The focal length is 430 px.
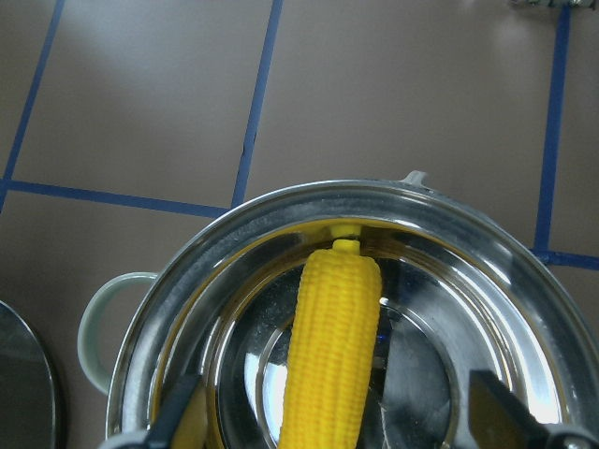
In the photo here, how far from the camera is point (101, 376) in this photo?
0.240 m

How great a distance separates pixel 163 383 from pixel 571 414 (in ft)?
0.676

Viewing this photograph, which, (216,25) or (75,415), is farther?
(216,25)

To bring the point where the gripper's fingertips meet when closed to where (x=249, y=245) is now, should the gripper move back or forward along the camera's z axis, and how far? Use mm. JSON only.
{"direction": "forward", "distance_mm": 73}

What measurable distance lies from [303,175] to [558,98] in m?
0.212

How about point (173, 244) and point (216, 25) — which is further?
point (216, 25)

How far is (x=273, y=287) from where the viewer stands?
289 millimetres

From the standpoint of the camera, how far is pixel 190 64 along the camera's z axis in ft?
1.341

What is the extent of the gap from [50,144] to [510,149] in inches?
16.32

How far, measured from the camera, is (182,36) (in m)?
0.416

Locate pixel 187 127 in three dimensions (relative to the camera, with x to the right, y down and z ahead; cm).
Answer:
(-10.3, -9.0, 39.6)

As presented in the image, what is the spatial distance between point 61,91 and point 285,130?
0.234 meters

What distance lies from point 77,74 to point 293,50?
0.218 metres

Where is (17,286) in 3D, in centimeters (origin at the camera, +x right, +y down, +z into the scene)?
(-25.8, 5.5, 39.4)

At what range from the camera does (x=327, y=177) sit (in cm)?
36.4

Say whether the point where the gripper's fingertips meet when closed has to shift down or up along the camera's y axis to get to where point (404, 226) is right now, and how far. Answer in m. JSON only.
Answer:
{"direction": "up", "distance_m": 0.057}

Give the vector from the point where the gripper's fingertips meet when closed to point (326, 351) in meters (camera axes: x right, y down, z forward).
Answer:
(0.003, 0.016, 0.096)

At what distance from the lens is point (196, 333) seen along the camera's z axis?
0.822 ft

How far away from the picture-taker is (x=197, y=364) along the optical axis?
0.855 feet

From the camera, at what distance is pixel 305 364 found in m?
0.259

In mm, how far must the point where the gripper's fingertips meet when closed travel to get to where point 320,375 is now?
98

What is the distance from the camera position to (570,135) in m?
0.338

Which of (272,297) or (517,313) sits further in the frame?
(272,297)

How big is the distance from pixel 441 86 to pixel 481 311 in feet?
0.651

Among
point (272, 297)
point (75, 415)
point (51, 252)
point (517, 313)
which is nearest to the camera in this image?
point (517, 313)

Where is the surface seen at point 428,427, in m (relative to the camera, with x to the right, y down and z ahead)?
(0.082, 0.130, 0.278)

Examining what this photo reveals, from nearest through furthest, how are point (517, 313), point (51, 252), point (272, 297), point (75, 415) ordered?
1. point (517, 313)
2. point (272, 297)
3. point (75, 415)
4. point (51, 252)
